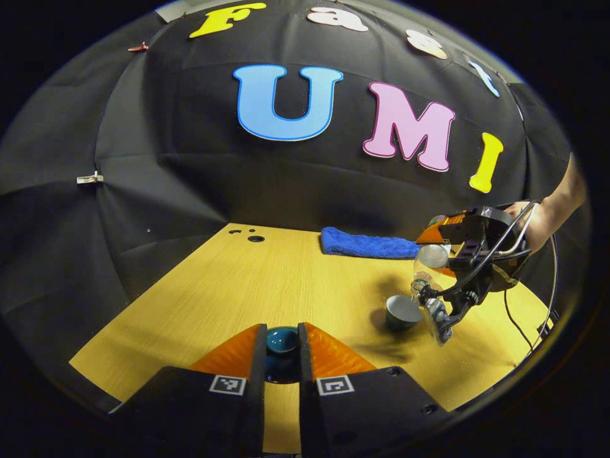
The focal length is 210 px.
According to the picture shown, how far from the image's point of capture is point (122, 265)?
0.50 m

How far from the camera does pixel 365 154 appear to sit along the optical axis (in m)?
0.59

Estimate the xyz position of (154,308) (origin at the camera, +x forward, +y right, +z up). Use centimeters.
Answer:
(26.4, -26.4, -16.3)

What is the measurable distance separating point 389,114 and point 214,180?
2.078 feet

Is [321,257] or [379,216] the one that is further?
[379,216]

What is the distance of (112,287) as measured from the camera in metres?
0.45

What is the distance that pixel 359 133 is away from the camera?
55.6 cm

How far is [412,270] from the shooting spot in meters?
0.54

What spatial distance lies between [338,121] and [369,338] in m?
0.62

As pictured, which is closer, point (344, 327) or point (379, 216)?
point (344, 327)

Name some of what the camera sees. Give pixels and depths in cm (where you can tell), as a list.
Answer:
- dark teal teacup lid [283, 338]
- tipped bottle [430, 261]
- wooden table [251, 287]: 39.7 cm
- folded blue towel [370, 244]: 67.2 cm

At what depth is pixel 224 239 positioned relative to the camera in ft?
2.08

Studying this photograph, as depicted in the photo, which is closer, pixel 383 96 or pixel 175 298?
pixel 175 298

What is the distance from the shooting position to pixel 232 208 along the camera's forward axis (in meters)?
0.69

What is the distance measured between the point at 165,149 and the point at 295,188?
48.5cm

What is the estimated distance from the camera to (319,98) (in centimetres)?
49.1

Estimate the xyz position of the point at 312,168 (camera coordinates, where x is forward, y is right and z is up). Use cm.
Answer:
(61.7, 2.7, 21.5)

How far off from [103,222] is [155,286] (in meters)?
0.40
